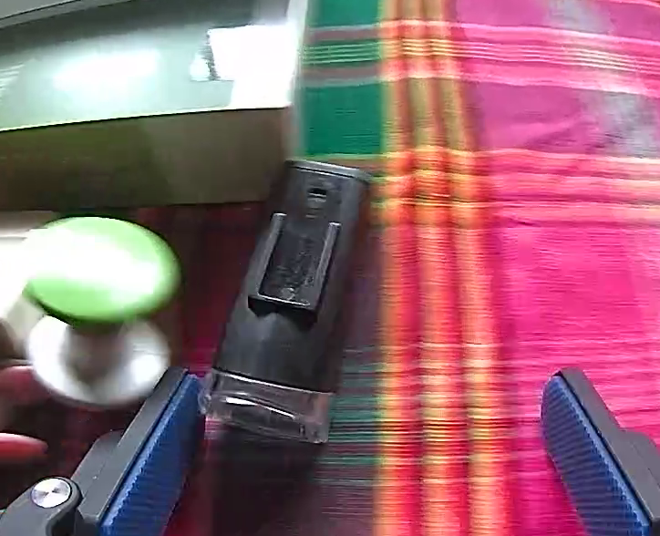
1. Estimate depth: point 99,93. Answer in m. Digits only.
0.198
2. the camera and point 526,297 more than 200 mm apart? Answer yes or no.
no
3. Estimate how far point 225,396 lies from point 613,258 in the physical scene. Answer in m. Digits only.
0.108
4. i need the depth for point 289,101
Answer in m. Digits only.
0.137
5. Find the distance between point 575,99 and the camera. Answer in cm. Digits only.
18.0
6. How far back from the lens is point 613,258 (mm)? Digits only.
141
